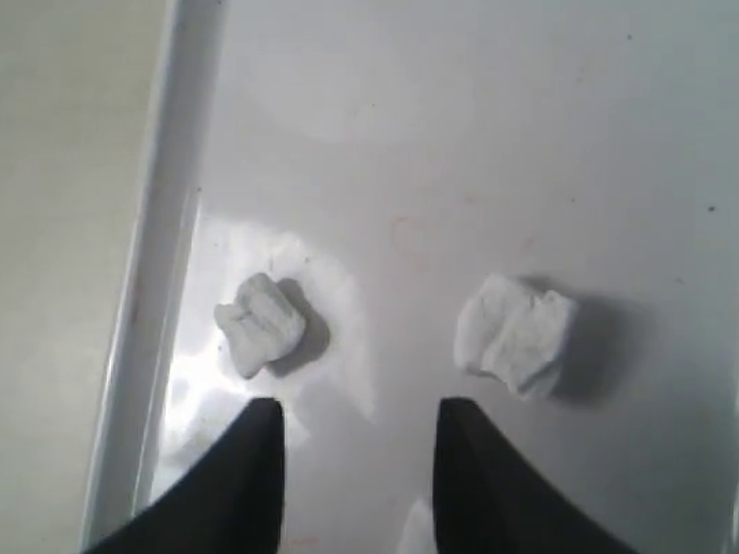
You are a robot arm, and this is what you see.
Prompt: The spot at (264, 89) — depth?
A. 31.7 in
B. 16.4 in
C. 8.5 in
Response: C

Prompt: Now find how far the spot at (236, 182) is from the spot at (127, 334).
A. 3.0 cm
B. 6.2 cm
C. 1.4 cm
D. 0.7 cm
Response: B

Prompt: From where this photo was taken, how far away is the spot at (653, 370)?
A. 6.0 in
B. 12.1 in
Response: A

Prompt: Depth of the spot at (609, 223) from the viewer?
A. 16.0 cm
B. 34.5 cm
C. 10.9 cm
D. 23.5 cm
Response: A

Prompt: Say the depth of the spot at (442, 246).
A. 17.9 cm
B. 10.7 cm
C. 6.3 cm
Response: A

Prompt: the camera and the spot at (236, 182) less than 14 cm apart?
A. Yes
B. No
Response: B

